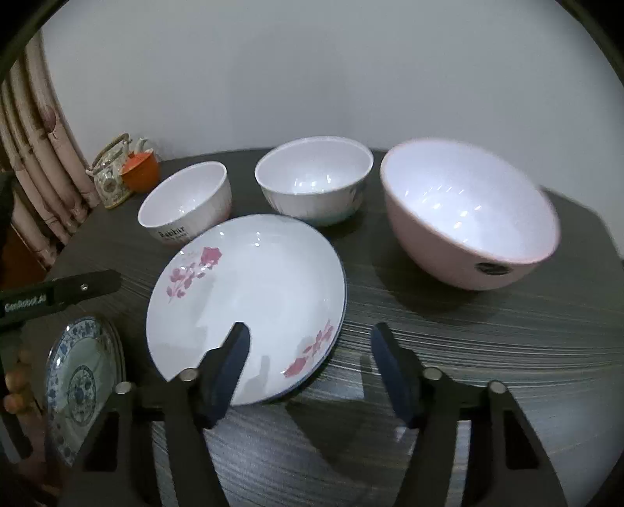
Prompt: Guess how far point (291,381) is from the lens.
Response: About 134 mm.

Prompt: Can you tell if point (318,247) is more than 400 mm away from the camera? Write 1 for yes and 0 for no.
Response: 0

Prompt: Quick one: depth of point (133,107)?
Response: About 362 mm.

Prompt: delta depth point (239,156) vs point (433,268)?
Response: About 248 mm.

Prompt: Which one's nearer, point (302,268) or point (340,363)?
Response: Point (340,363).

Prompt: Checking: how far is point (239,156) from point (133,107)?
Response: About 339 mm.

